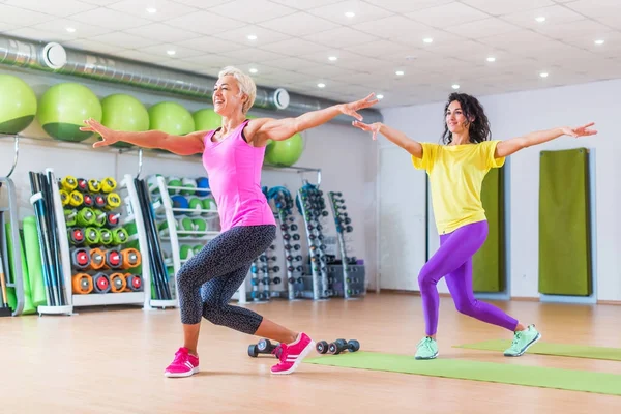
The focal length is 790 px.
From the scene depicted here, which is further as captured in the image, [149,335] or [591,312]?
[591,312]

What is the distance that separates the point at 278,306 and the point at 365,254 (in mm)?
3348

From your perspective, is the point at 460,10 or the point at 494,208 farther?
the point at 494,208

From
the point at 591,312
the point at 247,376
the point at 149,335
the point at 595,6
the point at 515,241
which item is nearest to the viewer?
the point at 247,376

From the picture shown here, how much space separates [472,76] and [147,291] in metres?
4.47

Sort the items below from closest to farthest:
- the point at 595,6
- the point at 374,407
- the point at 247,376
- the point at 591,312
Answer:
the point at 374,407 → the point at 247,376 → the point at 595,6 → the point at 591,312

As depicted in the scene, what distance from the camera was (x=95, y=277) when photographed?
25.7 ft

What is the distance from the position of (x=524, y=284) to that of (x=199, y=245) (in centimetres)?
419

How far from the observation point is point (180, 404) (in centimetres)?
286

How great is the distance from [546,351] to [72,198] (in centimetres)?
492

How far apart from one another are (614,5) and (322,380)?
4.67m

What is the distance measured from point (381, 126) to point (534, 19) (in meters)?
3.63

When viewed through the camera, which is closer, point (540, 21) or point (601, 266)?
point (540, 21)

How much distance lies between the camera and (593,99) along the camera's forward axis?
9648 mm

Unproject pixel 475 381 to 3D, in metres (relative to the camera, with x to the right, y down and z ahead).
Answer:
(0.72, 0.76, 3.46)

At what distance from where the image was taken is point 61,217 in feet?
24.5

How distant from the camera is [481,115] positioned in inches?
172

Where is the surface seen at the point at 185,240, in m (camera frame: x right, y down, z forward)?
(-1.45, 0.39, 9.20)

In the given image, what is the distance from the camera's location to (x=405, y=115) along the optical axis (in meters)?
11.4

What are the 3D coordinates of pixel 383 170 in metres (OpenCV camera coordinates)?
(1.07, -0.54, 11.66)

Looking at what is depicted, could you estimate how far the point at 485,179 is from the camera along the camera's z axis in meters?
10.4

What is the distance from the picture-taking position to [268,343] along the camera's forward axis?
417cm

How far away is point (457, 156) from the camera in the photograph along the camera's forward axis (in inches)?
167
